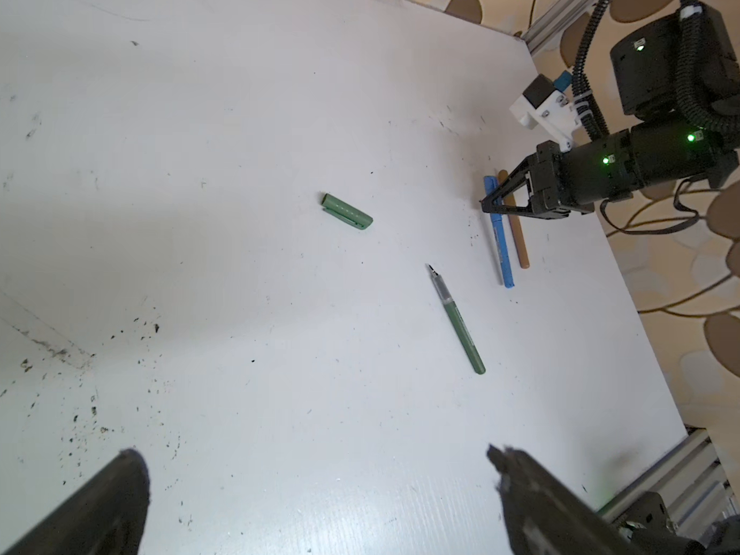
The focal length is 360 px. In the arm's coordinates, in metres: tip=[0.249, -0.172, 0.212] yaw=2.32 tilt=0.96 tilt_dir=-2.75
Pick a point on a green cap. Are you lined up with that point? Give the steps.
Green cap: at (346, 212)
Going straight down, the gripper lands at: (196, 450)
Error right in the picture ≈ 0.119 m
Error up in the picture ≈ 0.206 m
Picture right, in the arm's axes = (cos(yaw), sin(yaw)) = (cos(2.32), sin(2.32)) = (-0.681, 0.732)
Picture up, in the arm's axes = (-sin(yaw), cos(yaw)) = (-0.732, -0.681)
Move = error right × picture right + error up × picture up = 0.119 × (-0.681, 0.732) + 0.206 × (-0.732, -0.681) = (-0.232, -0.053) m
Goal = tip + move = (0.249, -0.172) + (-0.232, -0.053) = (0.017, -0.225) m
Length of the move = √((-0.232)² + (-0.053)²) = 0.238 m
Lined up (within 0.02 m)? 0.238 ≥ 0.02, so no
